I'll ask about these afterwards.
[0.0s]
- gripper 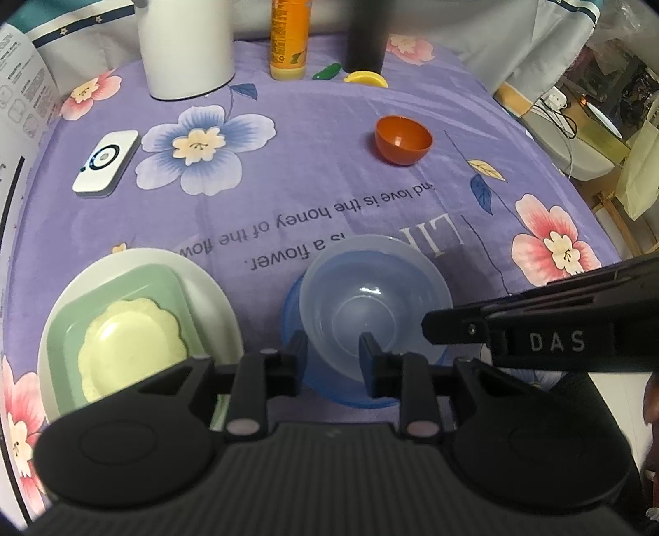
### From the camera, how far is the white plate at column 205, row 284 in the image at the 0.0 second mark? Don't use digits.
Twenty-one centimetres

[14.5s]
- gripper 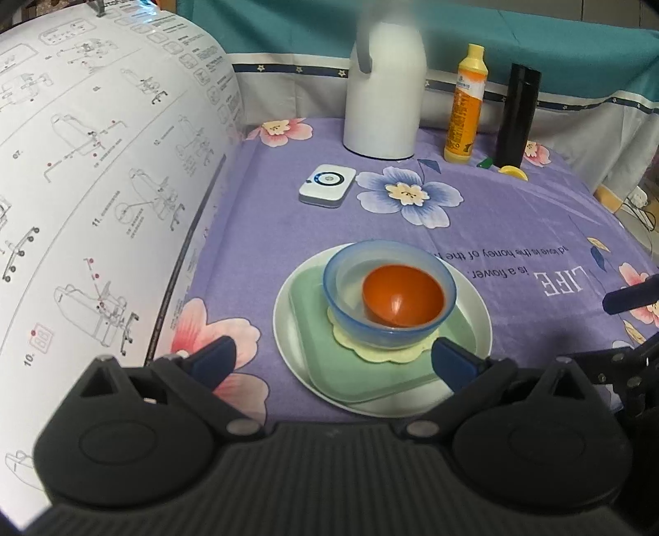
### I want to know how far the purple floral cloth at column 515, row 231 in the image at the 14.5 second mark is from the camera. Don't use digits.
Thirty-nine centimetres

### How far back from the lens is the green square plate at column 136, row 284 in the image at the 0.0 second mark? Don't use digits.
Twenty-one centimetres

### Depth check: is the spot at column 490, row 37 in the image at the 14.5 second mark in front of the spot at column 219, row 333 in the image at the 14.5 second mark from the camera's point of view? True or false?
False

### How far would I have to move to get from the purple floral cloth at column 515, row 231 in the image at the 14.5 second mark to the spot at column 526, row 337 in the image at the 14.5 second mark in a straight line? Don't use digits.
Nineteen centimetres

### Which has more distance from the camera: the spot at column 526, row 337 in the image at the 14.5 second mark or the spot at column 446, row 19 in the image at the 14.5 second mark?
The spot at column 446, row 19 in the image at the 14.5 second mark

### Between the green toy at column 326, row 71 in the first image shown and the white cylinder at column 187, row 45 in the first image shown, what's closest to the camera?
The white cylinder

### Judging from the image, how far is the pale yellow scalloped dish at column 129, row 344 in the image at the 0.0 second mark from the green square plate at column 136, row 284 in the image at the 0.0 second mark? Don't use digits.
Five centimetres

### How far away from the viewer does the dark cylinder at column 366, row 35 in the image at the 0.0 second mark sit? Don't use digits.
Thirty-seven centimetres

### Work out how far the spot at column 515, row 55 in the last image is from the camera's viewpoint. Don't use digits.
Forty-four centimetres

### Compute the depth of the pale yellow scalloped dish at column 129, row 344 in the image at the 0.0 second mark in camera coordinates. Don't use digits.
Eighteen centimetres

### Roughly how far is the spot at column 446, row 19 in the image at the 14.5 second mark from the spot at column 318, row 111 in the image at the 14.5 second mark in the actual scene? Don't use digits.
Thirty-five centimetres

